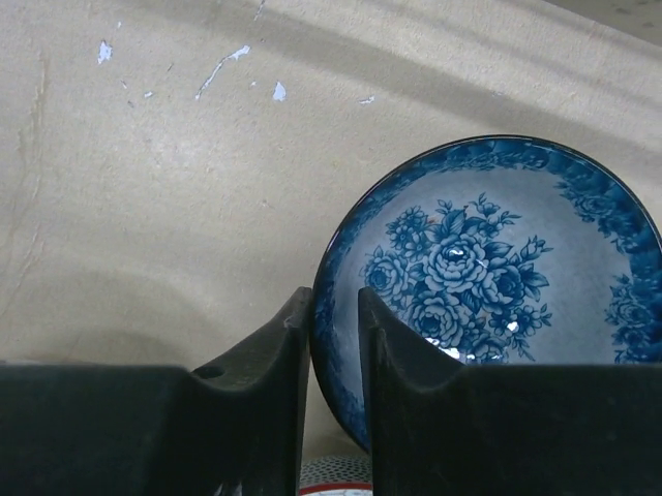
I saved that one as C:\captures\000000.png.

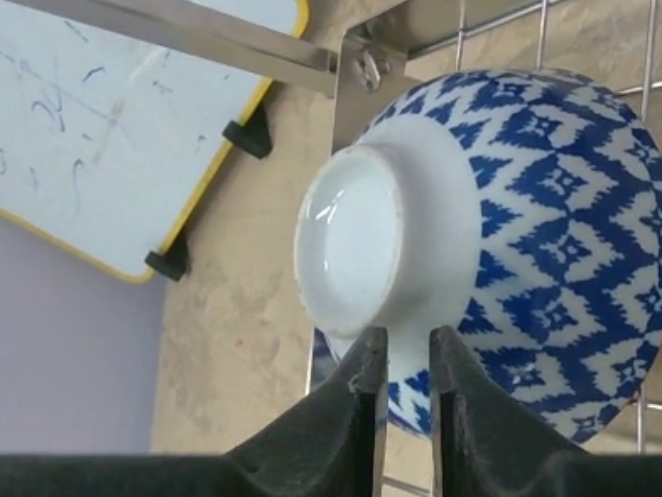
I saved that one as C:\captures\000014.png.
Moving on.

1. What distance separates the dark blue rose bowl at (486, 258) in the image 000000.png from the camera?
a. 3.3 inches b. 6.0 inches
b
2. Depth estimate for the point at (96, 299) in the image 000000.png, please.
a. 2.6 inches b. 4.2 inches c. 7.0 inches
c
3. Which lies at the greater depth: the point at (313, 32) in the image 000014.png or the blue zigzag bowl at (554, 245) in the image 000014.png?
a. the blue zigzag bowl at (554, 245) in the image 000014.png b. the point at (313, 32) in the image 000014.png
b
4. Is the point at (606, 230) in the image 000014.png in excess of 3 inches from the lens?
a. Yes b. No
a
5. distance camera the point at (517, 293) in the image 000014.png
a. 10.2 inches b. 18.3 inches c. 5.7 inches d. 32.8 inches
c
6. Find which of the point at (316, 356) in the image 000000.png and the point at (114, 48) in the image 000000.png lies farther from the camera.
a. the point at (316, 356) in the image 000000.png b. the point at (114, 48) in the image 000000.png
b
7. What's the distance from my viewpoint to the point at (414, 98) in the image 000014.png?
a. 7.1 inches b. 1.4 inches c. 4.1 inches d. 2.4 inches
a
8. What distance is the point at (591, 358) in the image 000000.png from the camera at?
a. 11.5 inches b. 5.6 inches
b
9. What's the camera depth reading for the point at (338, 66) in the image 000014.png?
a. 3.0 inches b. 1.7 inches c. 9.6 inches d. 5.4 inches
c
